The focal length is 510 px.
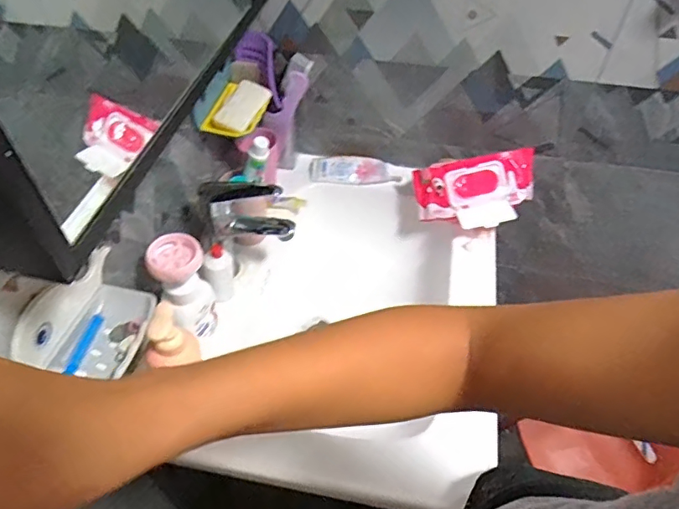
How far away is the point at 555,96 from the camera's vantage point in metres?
0.792

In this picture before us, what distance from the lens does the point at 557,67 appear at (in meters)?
0.757

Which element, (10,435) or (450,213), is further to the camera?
(450,213)

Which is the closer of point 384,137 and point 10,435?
point 10,435

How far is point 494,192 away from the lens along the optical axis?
82.0 centimetres

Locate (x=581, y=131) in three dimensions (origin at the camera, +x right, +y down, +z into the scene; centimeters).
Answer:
(39.0, -19.9, 82.0)

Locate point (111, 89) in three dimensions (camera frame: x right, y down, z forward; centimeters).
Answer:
(-42.8, -31.1, 95.6)

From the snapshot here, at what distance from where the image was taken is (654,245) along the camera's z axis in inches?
37.73

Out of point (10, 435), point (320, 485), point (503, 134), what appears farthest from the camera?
point (503, 134)

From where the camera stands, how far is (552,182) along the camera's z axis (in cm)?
89.5

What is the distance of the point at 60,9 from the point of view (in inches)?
33.42

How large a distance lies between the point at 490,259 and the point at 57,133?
0.880 meters

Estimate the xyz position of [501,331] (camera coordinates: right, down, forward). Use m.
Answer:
(0.097, 0.046, 0.303)

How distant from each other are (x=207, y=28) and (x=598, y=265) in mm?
842

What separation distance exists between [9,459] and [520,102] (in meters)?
0.813

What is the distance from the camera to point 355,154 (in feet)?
3.083

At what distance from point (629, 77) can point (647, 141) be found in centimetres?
11.9

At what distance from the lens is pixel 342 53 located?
2.660ft

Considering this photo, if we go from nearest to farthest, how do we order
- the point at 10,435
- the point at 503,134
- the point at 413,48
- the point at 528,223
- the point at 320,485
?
1. the point at 10,435
2. the point at 320,485
3. the point at 413,48
4. the point at 503,134
5. the point at 528,223

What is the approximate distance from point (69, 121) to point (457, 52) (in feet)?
2.510

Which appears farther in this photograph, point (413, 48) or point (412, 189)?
point (412, 189)

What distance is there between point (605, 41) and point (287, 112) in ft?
1.571

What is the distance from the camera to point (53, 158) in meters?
1.018
